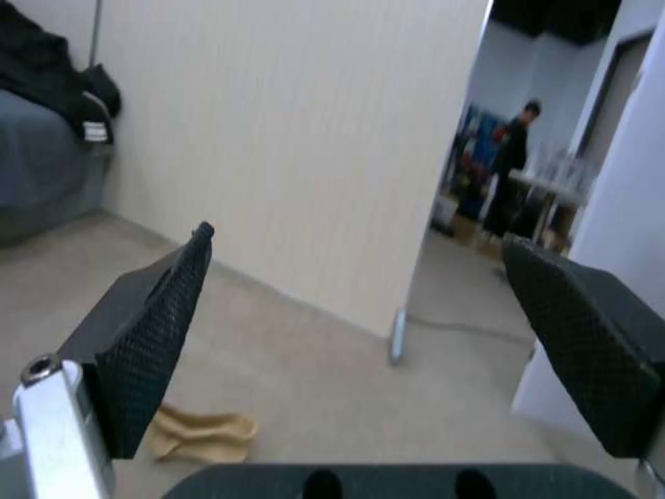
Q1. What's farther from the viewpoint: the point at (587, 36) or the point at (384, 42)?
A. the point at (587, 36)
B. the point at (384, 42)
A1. A.

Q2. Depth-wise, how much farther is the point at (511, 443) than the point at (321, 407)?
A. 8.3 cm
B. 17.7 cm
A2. B.

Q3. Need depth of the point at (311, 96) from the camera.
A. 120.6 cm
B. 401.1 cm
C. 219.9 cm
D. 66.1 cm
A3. A.

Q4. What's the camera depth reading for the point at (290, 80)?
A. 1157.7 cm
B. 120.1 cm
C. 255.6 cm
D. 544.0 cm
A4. B.

